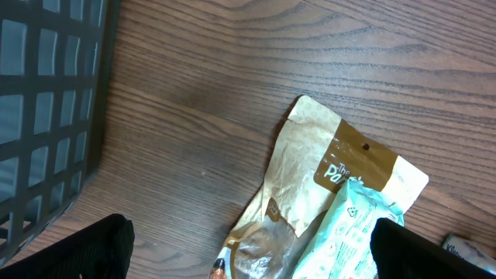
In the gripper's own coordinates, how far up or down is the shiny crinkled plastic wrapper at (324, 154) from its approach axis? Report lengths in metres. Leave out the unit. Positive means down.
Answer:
0.036
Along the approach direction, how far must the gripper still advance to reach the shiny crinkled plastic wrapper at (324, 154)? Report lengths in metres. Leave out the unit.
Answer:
0.121
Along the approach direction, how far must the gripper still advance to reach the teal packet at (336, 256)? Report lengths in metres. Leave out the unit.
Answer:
0.078
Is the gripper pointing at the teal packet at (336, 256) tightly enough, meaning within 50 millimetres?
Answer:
no
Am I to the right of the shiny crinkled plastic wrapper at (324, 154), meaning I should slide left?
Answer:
no
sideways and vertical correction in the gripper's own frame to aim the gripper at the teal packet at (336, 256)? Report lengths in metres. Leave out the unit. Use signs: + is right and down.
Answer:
(0.076, 0.112)
